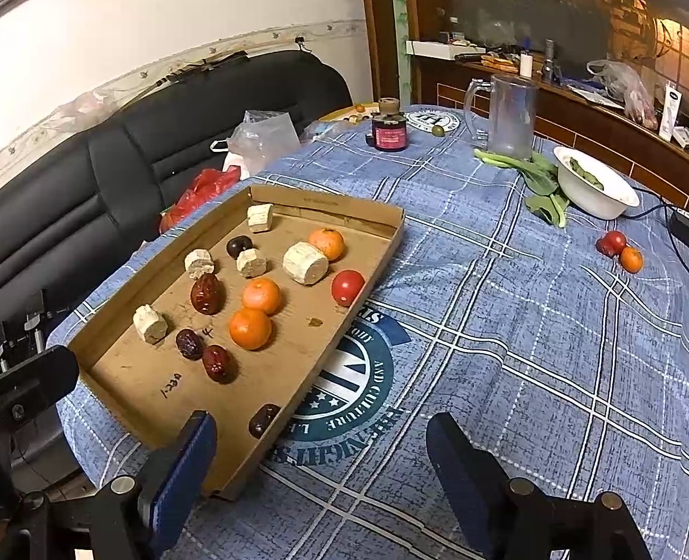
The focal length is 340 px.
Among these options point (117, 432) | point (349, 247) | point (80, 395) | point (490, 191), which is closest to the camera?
point (117, 432)

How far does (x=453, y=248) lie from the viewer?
35.3 cm

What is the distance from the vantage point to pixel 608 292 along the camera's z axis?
0.951 feet

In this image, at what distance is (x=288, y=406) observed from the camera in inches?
7.78

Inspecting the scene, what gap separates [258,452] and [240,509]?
0.142 ft

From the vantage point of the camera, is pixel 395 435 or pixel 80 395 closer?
pixel 395 435

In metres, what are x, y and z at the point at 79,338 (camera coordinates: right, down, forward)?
(-0.239, 0.045, 0.238)

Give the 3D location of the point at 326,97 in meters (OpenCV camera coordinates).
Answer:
(-0.063, -0.766, 1.281)

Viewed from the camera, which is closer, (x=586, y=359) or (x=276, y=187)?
(x=586, y=359)

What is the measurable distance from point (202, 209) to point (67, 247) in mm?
798

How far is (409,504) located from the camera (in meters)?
0.173

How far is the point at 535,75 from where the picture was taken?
2.805 ft

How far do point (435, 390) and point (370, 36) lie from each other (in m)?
1.580

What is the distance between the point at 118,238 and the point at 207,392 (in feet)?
3.180

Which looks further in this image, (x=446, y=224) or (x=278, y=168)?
(x=278, y=168)

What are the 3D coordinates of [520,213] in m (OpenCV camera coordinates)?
(0.220, -0.089, 0.382)

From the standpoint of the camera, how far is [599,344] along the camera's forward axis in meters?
0.252

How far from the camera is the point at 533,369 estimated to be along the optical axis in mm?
242

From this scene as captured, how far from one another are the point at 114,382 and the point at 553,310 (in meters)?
0.410

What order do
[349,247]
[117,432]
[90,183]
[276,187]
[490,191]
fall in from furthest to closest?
[90,183]
[490,191]
[276,187]
[349,247]
[117,432]

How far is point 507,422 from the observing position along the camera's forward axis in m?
0.212

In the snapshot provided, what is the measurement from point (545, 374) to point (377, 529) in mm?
178

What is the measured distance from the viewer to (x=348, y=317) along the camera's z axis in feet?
0.831
